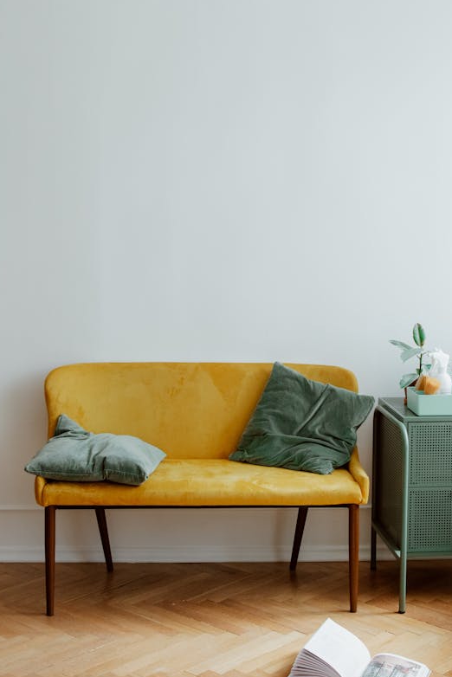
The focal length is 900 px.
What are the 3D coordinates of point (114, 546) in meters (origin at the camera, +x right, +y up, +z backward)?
(-0.48, -0.90, -3.96)

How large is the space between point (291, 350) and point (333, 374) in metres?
0.23

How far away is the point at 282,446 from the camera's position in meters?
3.62

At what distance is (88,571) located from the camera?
3831mm

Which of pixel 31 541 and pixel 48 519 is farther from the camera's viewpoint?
pixel 31 541

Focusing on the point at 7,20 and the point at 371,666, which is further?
the point at 7,20

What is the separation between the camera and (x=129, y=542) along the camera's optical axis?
156 inches

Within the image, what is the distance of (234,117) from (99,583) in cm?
202

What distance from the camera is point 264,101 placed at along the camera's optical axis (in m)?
3.83

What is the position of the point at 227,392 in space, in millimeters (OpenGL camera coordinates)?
(6, -226, -3803)

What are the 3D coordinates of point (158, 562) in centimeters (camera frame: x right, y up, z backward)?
(-29, -96, -395)

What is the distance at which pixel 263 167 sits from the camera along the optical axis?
12.6 feet

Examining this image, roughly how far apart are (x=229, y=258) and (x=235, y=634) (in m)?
1.53

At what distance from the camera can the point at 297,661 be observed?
287 centimetres

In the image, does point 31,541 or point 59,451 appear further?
point 31,541

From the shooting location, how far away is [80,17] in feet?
12.4

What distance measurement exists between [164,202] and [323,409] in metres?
1.11

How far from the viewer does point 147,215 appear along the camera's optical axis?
3.86m

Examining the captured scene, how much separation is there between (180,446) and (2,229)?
1.19 metres

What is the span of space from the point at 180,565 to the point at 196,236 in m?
1.41

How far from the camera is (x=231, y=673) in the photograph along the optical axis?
291cm
